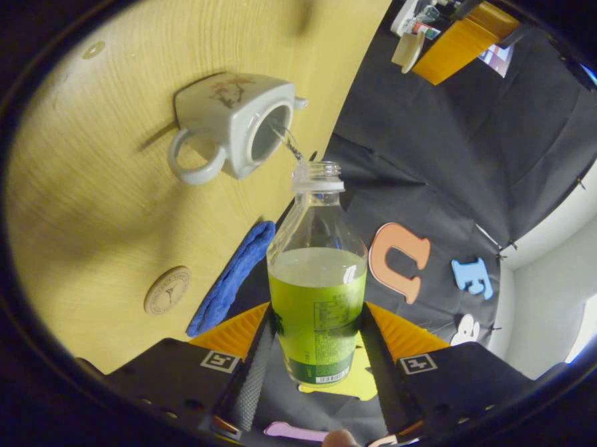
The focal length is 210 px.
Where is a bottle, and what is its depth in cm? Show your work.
Pixel: (316, 252)
Edge pixels: (268, 274), (365, 274)
Size in the image = 365 - 268 = 97 px
Real size ~ 5.1 cm
Distance = focal length * real size / size in the image = 210 * 5.1 / 97 = 11.0 cm
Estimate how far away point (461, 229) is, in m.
1.061
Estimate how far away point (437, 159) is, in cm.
88.4
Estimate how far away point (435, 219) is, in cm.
99.1
